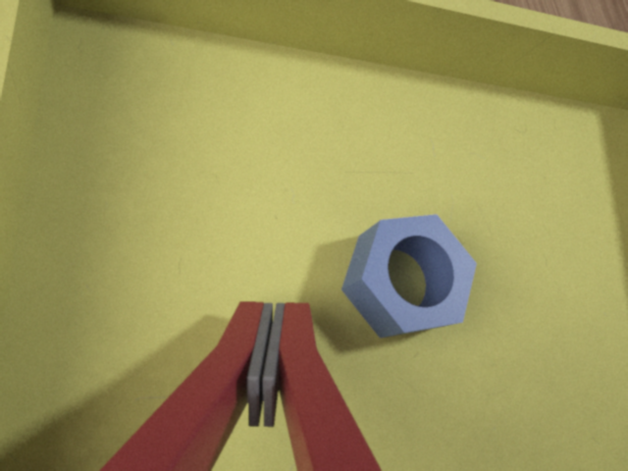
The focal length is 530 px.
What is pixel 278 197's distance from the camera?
0.163 meters

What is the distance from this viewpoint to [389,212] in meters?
0.173

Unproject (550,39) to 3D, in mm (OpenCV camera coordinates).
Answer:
(78, -64, 175)

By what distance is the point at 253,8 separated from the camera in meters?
0.161

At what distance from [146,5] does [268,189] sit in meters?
0.066

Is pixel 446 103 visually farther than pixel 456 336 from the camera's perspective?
Yes

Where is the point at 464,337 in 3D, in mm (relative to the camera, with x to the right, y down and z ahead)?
(48, 32, 168)

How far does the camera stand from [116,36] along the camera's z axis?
0.162 meters

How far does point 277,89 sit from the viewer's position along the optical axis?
6.80 inches

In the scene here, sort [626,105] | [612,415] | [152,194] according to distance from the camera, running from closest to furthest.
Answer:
1. [152,194]
2. [612,415]
3. [626,105]

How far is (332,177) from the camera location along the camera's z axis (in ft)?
0.558

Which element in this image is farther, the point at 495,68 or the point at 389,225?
the point at 495,68

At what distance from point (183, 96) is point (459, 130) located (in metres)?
0.096

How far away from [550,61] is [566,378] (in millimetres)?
108

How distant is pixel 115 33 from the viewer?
162mm

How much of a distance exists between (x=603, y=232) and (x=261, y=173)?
0.129 metres

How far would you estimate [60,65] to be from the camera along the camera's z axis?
0.506 ft

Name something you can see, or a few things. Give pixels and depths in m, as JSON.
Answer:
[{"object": "tray", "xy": [274, 201], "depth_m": 0.162}, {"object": "nut", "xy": [435, 264], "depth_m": 0.163}]
